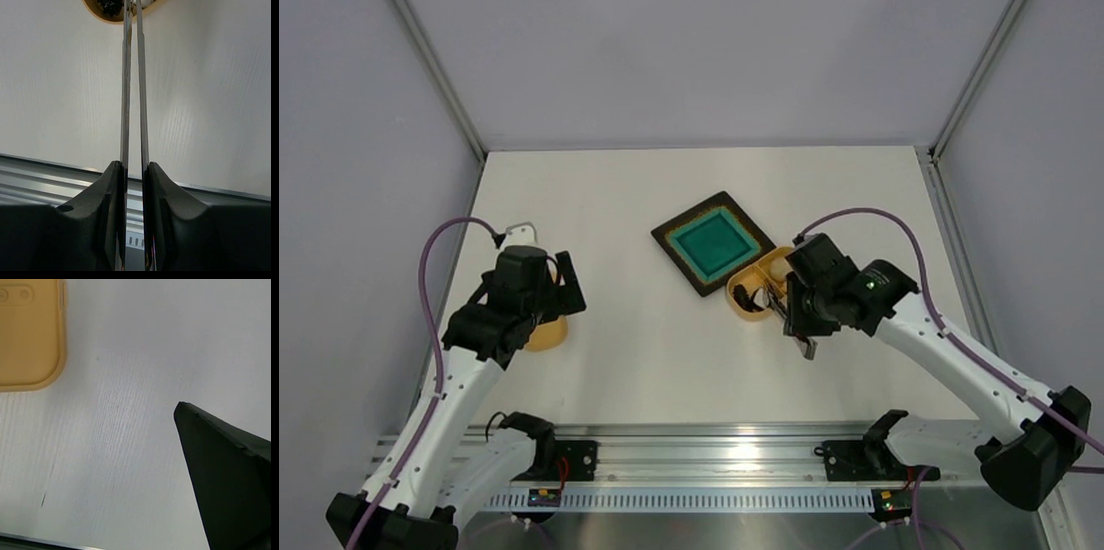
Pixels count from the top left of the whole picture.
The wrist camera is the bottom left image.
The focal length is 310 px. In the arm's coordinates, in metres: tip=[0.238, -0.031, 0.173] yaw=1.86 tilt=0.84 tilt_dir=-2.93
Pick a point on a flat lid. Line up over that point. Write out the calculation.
Flat lid: pixel (9, 294)
Going straight down, the gripper lands at: (75, 386)
Error right in the picture ~ -0.064 m
Error up in the picture ~ 0.089 m
Picture right, in the arm's axes = (cos(yaw), sin(yaw)) = (cos(1.86), sin(1.86)) = (-0.285, 0.958)
Picture up, in the arm's axes = (-sin(yaw), cos(yaw)) = (-0.958, -0.285)
Move = error right * picture right + error up * picture up = -0.064 * (-0.285, 0.958) + 0.089 * (-0.958, -0.285) = (-0.067, -0.087) m
Target = tip + move = (0.238, -0.031) + (-0.067, -0.087) = (0.171, -0.118) m
Length of the move = sqrt((-0.067)**2 + (-0.087)**2) = 0.110 m
Already lined up (within 0.02 m)? 0.110 >= 0.02, so no
